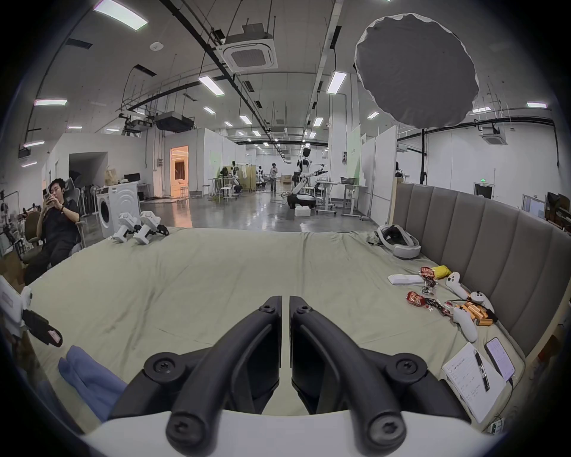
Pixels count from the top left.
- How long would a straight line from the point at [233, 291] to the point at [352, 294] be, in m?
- That's roughly 0.358 m.
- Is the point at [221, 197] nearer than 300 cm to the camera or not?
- No.
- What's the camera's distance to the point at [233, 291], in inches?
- Roughly 18.4 in from the viewpoint.
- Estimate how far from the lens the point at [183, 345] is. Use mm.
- Maybe 260 mm.
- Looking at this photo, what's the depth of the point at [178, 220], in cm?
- 333.3 cm from the camera.
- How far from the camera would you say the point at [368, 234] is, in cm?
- It's about 98.1 cm away.
